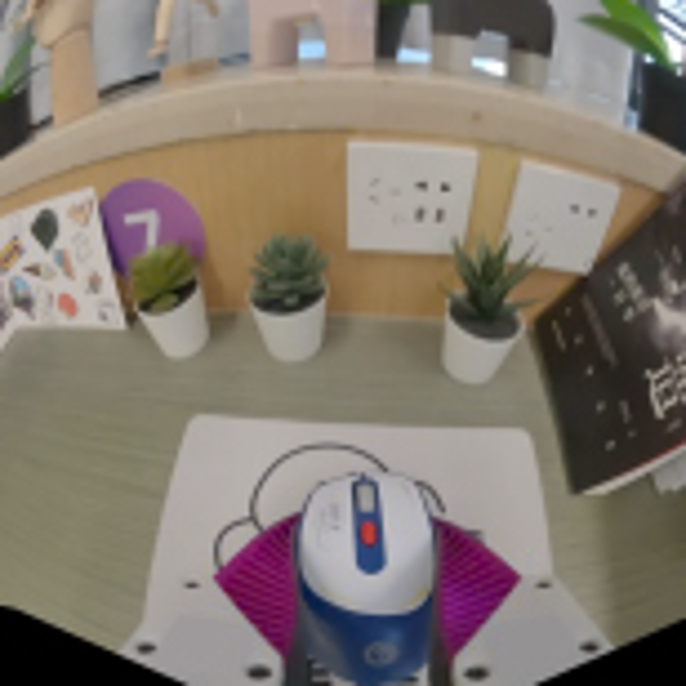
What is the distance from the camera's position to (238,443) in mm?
266

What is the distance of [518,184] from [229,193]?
0.21 metres

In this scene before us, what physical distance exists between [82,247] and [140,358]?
12.5cm

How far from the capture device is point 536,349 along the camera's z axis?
0.33 m

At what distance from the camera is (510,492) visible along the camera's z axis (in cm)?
23.5

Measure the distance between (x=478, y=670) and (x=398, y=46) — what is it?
0.52 metres

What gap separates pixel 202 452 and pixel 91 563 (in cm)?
12.6

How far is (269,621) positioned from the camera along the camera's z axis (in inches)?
3.03

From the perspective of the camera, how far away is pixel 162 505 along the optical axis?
233 millimetres

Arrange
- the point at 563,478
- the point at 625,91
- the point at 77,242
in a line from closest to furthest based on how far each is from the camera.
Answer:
the point at 563,478
the point at 77,242
the point at 625,91

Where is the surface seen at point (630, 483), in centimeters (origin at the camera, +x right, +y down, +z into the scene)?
(22.5, 10.7, 22.8)

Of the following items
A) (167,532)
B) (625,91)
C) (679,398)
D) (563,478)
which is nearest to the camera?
(679,398)

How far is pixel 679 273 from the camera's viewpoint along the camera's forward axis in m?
0.19

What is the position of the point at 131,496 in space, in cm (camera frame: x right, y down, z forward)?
(-15.5, 10.8, 23.5)

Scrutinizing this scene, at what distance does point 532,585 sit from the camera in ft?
0.27

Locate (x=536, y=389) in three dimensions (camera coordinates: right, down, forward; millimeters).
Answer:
(161, 37, 296)

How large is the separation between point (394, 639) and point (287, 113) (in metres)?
0.28

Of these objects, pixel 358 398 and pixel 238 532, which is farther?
pixel 358 398

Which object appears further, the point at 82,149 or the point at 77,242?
the point at 77,242

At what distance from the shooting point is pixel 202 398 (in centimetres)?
29.5

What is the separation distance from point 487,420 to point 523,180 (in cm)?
18.1

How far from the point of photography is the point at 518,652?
0.06 m

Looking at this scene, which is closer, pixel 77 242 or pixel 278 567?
pixel 278 567
